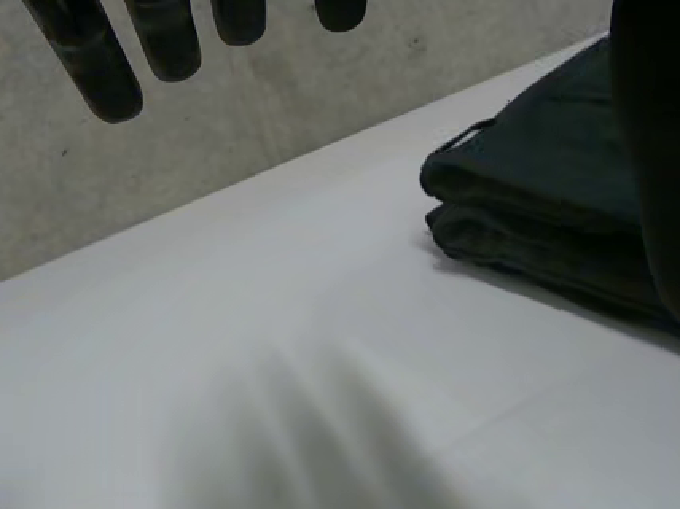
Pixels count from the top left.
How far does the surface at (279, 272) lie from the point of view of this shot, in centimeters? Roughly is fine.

Somewhere near 43 centimeters.

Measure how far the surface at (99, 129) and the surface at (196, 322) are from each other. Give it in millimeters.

350 millimeters

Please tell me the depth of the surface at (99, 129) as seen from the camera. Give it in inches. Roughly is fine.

Approximately 26 inches.

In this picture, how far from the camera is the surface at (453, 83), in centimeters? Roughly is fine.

It's about 79 centimeters away.

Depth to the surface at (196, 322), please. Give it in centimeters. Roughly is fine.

It's 41 centimeters away.

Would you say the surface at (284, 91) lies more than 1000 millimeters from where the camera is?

No.

